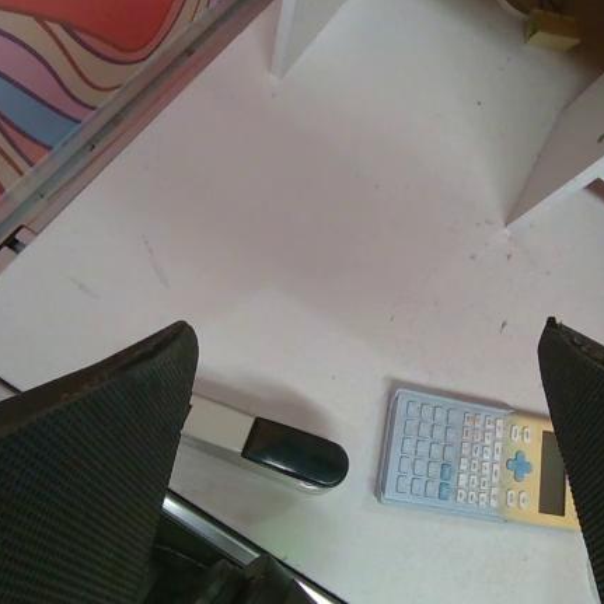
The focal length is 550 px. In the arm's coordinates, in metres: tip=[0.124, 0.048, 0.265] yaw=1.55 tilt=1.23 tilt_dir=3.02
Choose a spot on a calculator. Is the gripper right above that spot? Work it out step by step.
Calculator: at (477, 460)
Going straight down, the gripper lands at: (261, 411)
Offset right in the picture ≈ 0.156 m
Offset up in the picture ≈ -0.033 m
Picture right, in the arm's axes = (cos(yaw), sin(yaw)) = (cos(1.55), sin(1.55)) = (0.021, 1.000)
Picture up, in the arm's axes = (-sin(yaw), cos(yaw)) = (-1.000, 0.021)
Move = offset right × picture right + offset up × picture up = 0.156 × (0.021, 1.000) + (-0.033) × (-1.000, 0.021) = (0.036, 0.155) m
Target = tip + move = (0.124, 0.048) + (0.036, 0.155) = (0.160, 0.203) m
Distance to move = √(0.036² + 0.155²) = 0.159 m
Lined up (within 0.02 m)? 0.159 ≥ 0.02, so no
